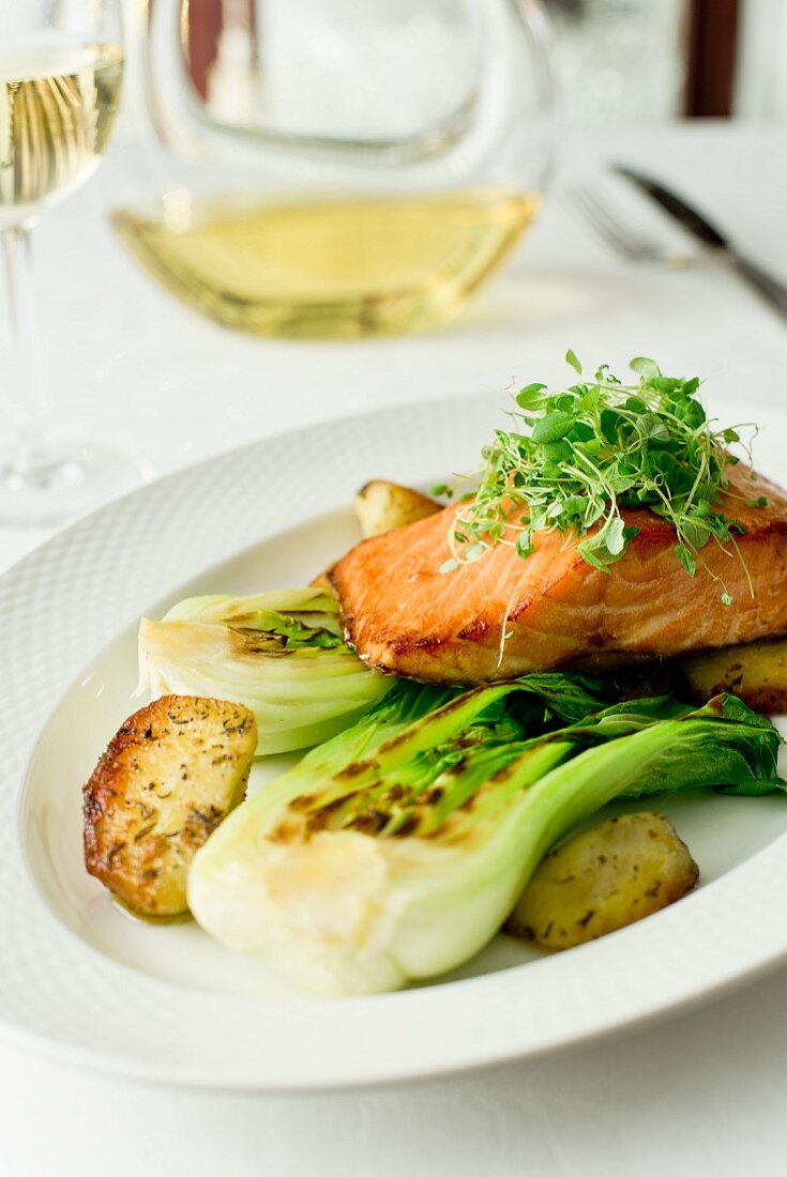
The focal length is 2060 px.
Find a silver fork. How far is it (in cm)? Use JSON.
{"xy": [624, 232], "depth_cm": 82.4}
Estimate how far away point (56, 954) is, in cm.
39.2
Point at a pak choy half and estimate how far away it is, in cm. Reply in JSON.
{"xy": [261, 661], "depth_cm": 47.2}
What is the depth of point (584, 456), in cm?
47.4
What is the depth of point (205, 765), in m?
0.429
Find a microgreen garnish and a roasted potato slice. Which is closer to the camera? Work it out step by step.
Microgreen garnish: pixel (603, 470), depth ≈ 47.5 cm
Roasted potato slice: pixel (165, 798), depth ≈ 42.5 cm
Depths: 42.5 < 47.5
Answer: roasted potato slice
